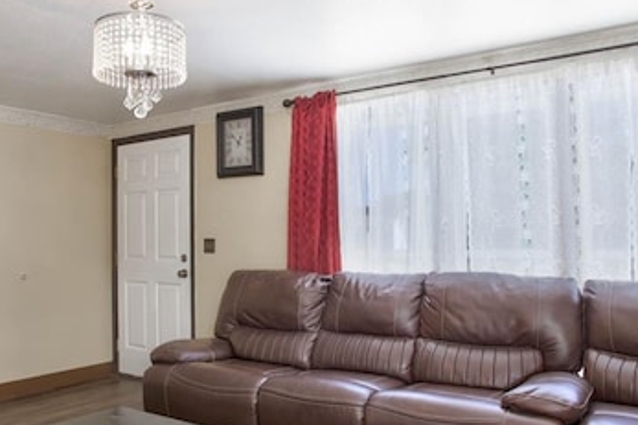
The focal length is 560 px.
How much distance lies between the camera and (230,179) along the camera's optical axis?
442cm

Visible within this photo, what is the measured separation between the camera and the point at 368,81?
388cm

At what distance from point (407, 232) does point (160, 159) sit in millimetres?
2358

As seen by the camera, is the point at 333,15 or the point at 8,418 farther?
the point at 8,418

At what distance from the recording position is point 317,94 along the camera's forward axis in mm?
3977

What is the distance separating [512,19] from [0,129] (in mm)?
3746

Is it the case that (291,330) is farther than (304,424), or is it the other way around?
(291,330)

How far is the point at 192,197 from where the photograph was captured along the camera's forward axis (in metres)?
4.61

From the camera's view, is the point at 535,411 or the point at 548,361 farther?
the point at 548,361

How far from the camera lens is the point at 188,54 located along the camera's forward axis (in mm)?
3303

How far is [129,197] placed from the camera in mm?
5045

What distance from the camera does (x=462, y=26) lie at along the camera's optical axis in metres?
3.05

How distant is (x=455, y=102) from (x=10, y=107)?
11.1ft

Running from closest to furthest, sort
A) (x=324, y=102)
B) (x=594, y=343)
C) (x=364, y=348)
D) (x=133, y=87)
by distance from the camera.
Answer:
1. (x=133, y=87)
2. (x=594, y=343)
3. (x=364, y=348)
4. (x=324, y=102)

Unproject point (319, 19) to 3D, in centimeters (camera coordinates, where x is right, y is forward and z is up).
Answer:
(-1, 289, 94)

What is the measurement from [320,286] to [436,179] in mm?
991

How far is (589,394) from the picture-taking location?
8.18 feet

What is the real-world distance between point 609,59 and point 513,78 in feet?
1.53

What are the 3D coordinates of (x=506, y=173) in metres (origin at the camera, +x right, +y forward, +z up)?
(1.05, 3.33, 0.21)

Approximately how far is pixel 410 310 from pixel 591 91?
4.91 ft

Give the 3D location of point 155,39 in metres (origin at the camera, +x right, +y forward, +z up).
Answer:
(-0.60, 2.05, 0.62)

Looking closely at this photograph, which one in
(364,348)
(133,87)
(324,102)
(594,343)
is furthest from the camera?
(324,102)

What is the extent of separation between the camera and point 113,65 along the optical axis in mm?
2071
